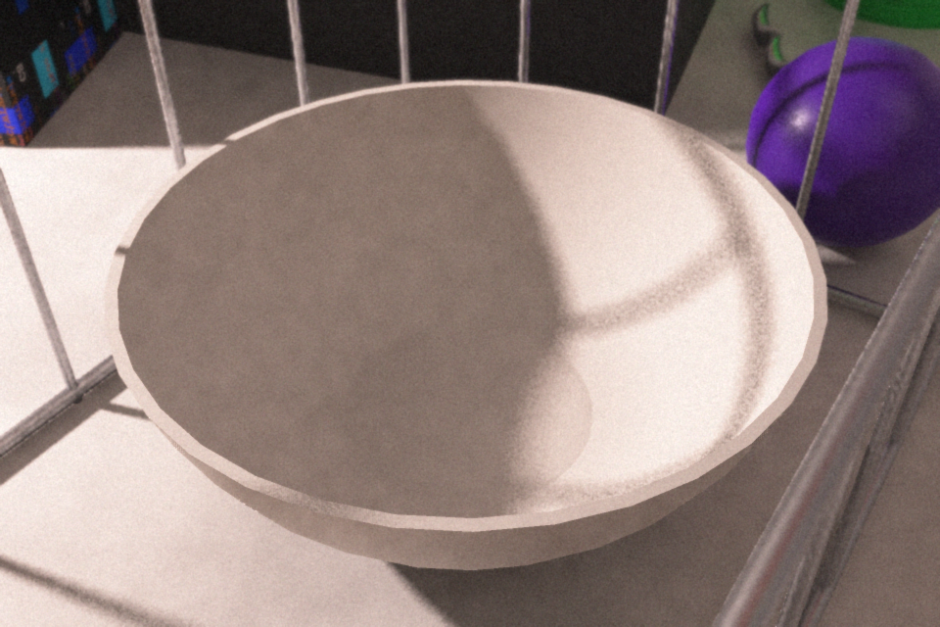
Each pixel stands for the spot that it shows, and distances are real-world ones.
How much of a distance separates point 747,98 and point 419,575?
0.266m

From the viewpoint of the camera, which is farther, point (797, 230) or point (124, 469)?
point (124, 469)

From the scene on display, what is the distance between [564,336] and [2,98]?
0.234 m

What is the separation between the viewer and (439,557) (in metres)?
0.199

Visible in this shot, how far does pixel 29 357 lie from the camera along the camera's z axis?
0.308 meters

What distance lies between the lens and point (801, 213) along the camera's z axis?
312mm

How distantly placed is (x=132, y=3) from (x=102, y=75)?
0.043 metres

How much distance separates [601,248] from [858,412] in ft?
0.619

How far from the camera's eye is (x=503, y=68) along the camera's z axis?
0.418 meters

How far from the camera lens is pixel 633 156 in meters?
0.303

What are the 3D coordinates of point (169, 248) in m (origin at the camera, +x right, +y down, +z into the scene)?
(-0.078, -0.017, 0.268)

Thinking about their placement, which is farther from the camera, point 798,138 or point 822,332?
point 798,138

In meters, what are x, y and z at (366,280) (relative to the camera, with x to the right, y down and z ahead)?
(-0.032, -0.010, 0.313)

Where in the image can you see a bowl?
(465,318)

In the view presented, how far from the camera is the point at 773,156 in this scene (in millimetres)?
320

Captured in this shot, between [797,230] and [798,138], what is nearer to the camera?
[797,230]

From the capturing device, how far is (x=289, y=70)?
446mm

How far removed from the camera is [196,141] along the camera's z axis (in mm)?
401
